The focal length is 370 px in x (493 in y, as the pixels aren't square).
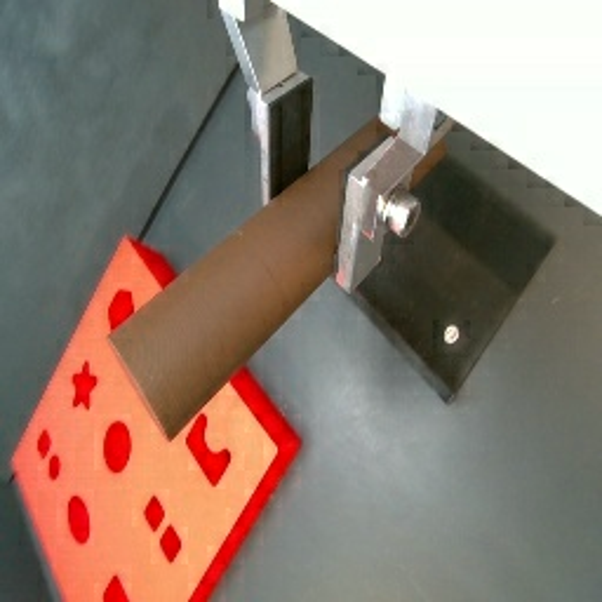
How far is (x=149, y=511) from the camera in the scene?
1.051ft

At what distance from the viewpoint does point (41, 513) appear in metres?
0.37

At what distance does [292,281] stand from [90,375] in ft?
1.06

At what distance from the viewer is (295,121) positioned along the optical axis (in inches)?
5.61

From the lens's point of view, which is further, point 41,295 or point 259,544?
point 41,295

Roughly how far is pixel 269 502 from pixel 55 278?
303mm

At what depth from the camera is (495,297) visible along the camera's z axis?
0.27 meters

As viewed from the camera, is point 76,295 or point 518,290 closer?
point 518,290

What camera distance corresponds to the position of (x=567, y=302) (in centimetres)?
25.7

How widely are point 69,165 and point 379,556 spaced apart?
16.09 inches

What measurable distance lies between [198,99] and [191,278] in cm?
32.6

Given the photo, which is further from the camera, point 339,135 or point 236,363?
point 339,135

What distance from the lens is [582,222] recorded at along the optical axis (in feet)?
0.85

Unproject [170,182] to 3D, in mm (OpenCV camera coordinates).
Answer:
(-142, -104, 421)

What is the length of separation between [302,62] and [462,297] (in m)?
0.23

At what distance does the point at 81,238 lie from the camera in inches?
15.99

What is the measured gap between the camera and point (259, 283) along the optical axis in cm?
12.5

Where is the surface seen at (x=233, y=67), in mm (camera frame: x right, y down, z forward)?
(-65, -192, 397)

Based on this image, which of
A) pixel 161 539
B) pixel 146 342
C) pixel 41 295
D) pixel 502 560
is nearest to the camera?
pixel 146 342

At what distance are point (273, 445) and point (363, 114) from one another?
0.23m

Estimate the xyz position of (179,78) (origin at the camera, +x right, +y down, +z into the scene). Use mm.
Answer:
(-121, -178, 387)

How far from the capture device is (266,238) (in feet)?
0.43

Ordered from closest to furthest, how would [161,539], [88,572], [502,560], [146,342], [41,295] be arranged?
1. [146,342]
2. [502,560]
3. [161,539]
4. [88,572]
5. [41,295]
